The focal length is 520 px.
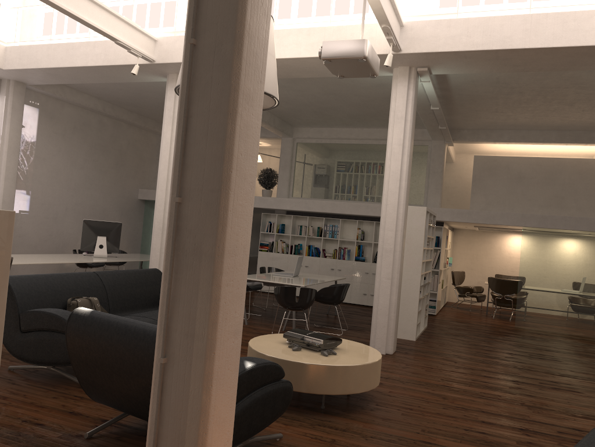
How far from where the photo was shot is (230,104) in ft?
9.84

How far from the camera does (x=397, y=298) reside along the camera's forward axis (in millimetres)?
8923

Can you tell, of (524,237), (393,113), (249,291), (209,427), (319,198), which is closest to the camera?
(209,427)

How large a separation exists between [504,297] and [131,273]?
10897 millimetres

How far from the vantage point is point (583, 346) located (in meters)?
11.6

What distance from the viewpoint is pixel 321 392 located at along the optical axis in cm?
547

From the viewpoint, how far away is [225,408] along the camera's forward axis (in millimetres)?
3155

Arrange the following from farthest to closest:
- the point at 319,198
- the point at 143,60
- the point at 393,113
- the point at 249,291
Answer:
the point at 319,198, the point at 249,291, the point at 143,60, the point at 393,113

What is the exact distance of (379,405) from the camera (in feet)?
19.9

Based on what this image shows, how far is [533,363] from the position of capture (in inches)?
363

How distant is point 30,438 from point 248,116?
338cm

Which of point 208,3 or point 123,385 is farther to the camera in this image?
point 123,385

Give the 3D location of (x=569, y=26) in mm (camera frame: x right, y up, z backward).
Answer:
(3952, 2856, -7481)

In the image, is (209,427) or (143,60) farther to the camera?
(143,60)

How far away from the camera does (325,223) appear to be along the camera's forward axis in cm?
1568

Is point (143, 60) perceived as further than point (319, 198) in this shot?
No

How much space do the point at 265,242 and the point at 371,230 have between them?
334 cm

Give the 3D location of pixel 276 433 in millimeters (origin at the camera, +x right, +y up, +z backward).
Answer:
(-191, -1948, -4779)

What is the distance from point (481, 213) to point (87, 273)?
1012 centimetres

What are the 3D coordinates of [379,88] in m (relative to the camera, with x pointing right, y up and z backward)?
(1.82, 3.02, -11.51)

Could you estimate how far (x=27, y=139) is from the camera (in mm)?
13263

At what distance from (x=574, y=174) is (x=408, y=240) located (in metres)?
6.74

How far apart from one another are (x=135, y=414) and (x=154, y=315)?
125 inches
